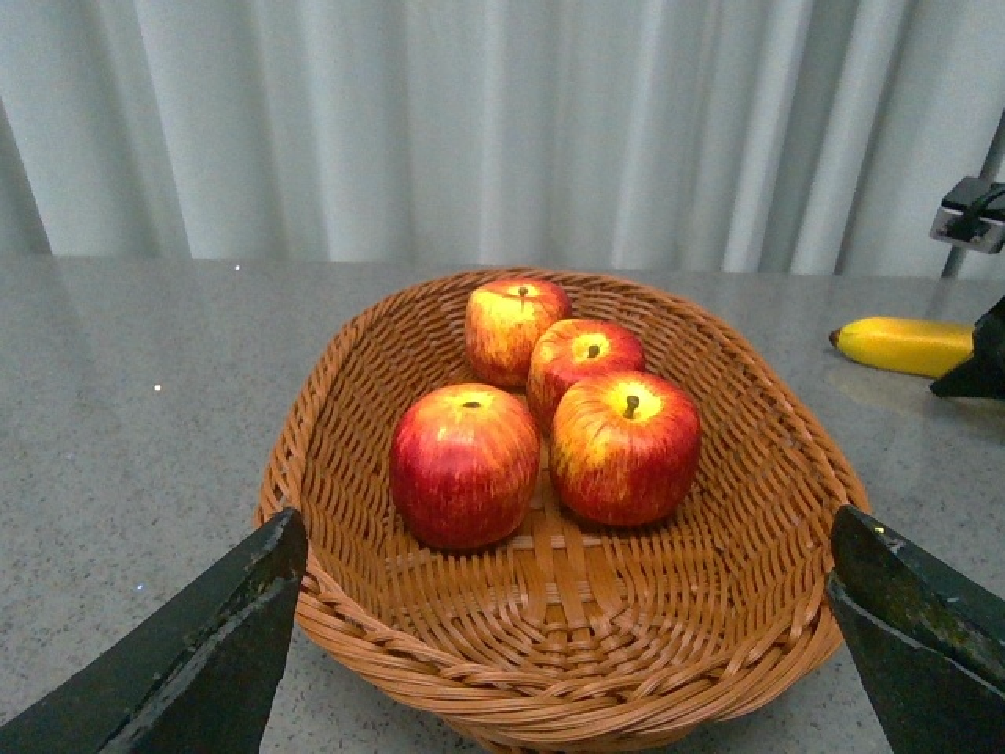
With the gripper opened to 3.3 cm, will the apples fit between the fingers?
No.
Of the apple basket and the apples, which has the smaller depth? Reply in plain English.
Between the apples and the apple basket, the nearer to the camera turns out to be the apple basket.
